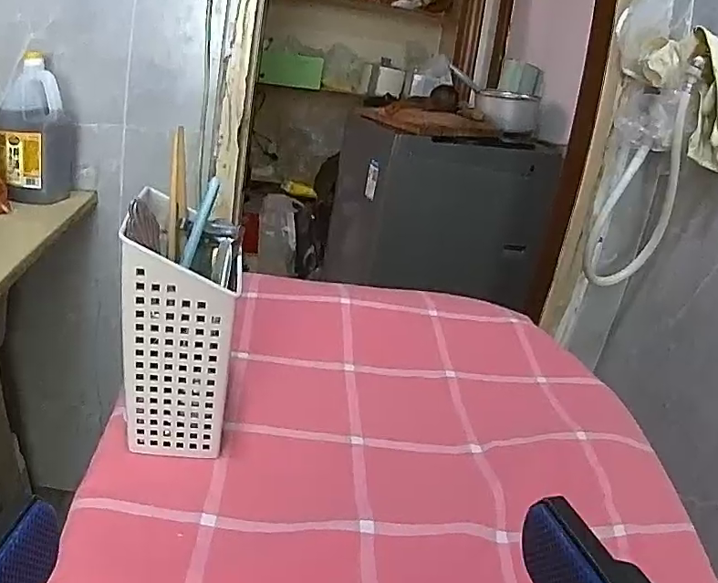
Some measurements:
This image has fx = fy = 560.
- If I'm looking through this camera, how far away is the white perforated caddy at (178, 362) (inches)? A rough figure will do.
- ~14 in.
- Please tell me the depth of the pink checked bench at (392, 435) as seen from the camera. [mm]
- ~458 mm.
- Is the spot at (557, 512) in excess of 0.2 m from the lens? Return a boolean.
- False
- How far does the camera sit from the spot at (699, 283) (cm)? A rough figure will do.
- ~89 cm.
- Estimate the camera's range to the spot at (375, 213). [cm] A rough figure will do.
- ~143 cm.
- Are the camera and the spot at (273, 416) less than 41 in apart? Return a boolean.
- True
